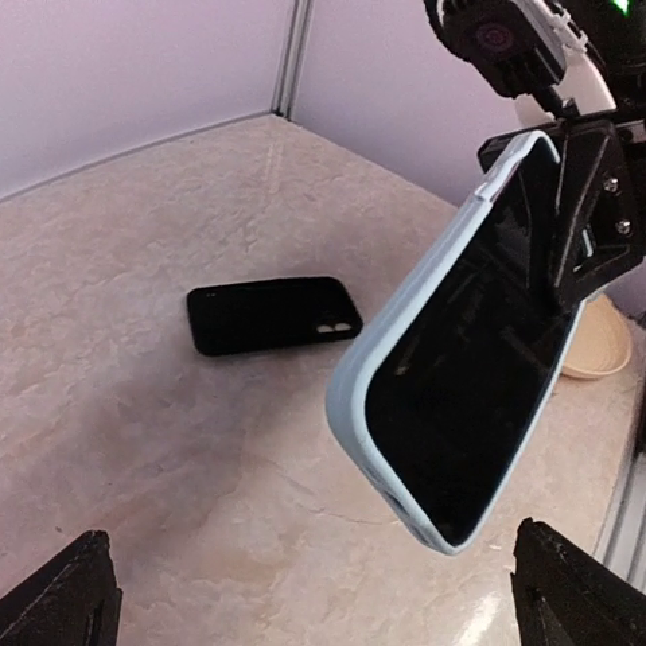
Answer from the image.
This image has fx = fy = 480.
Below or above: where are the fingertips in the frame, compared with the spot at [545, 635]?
above
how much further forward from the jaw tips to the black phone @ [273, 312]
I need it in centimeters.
32
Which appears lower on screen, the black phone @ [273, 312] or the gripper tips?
the gripper tips
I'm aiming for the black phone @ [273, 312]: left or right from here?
left
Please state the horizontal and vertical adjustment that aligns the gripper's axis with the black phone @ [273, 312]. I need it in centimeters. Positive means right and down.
[-3, 9]
